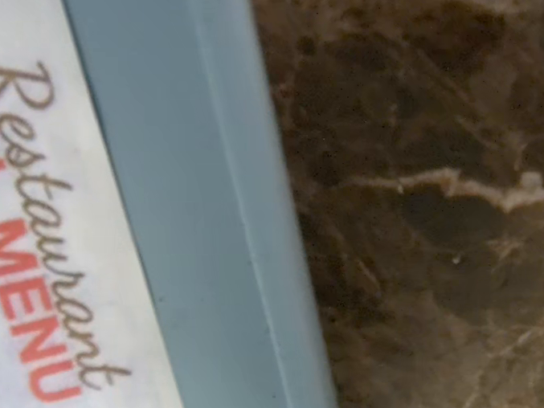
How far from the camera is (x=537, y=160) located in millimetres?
103

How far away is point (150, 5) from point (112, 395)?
66 millimetres

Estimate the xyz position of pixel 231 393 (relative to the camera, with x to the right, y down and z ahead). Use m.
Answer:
(-0.007, 0.035, 0.108)

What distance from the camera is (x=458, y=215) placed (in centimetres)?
10.5

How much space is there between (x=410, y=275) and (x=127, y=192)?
0.181ft

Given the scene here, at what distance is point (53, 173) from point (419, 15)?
0.229 ft

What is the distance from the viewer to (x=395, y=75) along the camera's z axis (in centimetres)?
10.2

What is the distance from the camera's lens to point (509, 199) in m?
0.104

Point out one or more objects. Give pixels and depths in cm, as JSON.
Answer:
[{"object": "tray wall", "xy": [188, 207], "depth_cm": 10.3}]

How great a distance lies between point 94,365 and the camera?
0.350 ft

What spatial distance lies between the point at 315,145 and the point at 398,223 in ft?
0.071

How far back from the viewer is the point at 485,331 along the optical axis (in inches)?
4.25

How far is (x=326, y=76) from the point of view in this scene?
10.2 cm

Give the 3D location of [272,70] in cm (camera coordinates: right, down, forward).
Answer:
(0.1, -2.2, 10.3)

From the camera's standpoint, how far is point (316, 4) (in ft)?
0.330
